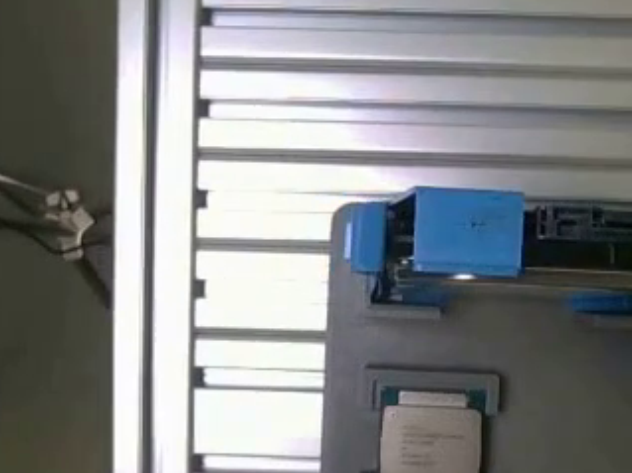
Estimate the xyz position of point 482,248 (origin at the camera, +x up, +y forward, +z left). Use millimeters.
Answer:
(-3, 183, -40)

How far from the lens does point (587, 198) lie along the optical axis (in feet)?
1.114

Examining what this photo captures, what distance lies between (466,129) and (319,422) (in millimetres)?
146

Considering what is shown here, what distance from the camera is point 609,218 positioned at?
0.188m

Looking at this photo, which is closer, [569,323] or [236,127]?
[569,323]

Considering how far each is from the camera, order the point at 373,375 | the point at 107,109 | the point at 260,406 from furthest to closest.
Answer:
the point at 107,109
the point at 260,406
the point at 373,375

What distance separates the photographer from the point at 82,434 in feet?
3.909

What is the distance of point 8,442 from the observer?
120.5 centimetres

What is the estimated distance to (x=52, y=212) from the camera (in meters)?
1.190

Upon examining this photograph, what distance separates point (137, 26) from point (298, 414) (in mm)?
186

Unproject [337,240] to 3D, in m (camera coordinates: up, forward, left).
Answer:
(-0.002, 0.344, -0.010)

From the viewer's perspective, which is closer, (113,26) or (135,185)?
(135,185)

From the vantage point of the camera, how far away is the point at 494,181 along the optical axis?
0.344 m

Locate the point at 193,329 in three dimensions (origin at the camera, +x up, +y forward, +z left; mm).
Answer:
(-42, 356, 55)

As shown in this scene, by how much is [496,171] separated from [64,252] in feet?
3.129

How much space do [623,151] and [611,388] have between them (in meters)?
0.105

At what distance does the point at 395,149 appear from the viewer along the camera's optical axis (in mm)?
349

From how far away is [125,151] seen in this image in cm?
36.0

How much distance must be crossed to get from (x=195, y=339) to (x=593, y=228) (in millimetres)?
214

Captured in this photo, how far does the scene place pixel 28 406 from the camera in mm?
1204

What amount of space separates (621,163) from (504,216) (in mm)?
181

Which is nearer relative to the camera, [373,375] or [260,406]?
[373,375]

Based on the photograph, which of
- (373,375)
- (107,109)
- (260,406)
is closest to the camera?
(373,375)
